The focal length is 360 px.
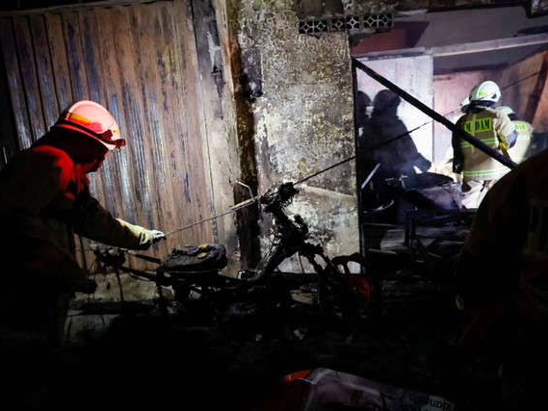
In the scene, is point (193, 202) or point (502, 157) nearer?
point (502, 157)

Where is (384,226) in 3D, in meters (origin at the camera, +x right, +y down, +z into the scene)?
(2.00, 0.38, 6.40)

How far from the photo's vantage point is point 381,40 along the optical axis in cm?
1625

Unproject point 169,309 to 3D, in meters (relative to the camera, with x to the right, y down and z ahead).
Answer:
(-1.39, 1.39, 4.78)

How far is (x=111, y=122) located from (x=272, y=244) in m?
2.11

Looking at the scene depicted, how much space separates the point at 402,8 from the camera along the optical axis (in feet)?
13.4

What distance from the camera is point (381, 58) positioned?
10422mm

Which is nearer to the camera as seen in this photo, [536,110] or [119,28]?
[119,28]

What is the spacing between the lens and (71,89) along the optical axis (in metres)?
4.65

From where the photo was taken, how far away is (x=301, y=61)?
13.8ft

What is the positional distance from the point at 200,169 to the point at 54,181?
223 centimetres

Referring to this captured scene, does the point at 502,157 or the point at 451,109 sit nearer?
the point at 502,157

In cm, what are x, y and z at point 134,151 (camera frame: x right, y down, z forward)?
(-186, -72, 477)

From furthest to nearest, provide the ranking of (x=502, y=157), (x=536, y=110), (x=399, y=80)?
(x=536, y=110)
(x=399, y=80)
(x=502, y=157)

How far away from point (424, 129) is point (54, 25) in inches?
389

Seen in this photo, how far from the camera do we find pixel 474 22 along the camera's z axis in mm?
16128

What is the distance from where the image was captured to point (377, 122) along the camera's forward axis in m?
11.0

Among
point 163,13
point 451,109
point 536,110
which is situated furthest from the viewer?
point 451,109

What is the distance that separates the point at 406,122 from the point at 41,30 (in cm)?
952

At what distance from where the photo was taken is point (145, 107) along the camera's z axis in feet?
15.4

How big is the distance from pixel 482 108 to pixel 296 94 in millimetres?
4914

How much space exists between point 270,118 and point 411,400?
326 centimetres

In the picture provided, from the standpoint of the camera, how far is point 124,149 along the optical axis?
4.77 metres
